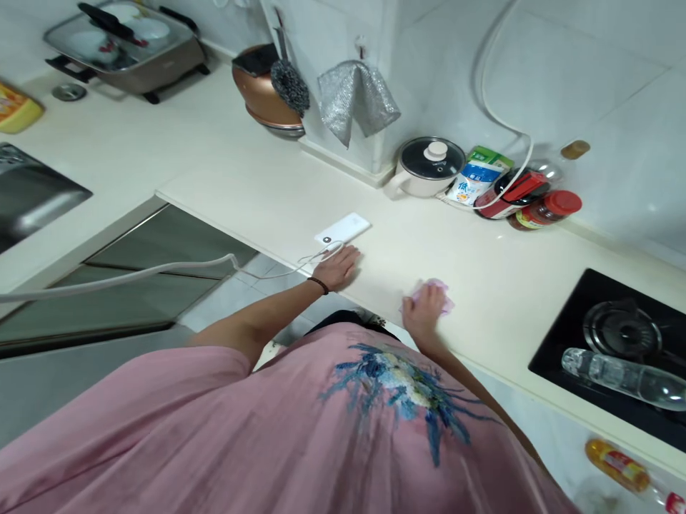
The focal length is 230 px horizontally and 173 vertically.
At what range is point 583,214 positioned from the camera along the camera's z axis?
1.727 ft

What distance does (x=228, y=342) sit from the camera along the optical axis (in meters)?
0.295

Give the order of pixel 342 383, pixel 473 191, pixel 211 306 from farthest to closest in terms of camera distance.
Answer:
pixel 211 306 → pixel 473 191 → pixel 342 383

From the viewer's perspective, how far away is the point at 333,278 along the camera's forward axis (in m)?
0.548

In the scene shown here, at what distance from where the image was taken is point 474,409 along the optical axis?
0.664 feet

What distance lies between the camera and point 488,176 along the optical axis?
1.849ft

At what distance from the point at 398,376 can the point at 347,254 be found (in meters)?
0.398

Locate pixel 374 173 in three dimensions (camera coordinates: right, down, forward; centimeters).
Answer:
(8.8, -30.5, 61.7)

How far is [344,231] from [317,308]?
95.1 cm

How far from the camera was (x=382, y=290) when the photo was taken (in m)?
0.641

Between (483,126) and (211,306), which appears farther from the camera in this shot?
(211,306)

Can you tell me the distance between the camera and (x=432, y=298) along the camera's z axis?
1.721 feet

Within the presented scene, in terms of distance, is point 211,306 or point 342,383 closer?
point 342,383

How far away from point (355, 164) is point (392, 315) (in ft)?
1.816

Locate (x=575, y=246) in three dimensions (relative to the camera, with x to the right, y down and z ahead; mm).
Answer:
(699, -43, 583)

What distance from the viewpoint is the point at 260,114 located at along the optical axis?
653 millimetres

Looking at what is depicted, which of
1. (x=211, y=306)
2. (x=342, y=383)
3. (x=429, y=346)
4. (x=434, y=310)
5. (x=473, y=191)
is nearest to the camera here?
(x=342, y=383)

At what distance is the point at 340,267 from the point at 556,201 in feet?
1.818

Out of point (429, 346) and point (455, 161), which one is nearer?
point (429, 346)

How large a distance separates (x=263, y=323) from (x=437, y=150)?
0.584 meters

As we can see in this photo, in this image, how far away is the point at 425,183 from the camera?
2.011ft

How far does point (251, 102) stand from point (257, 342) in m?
0.767

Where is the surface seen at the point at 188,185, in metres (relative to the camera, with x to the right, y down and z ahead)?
(-0.421, -0.263, 0.710)
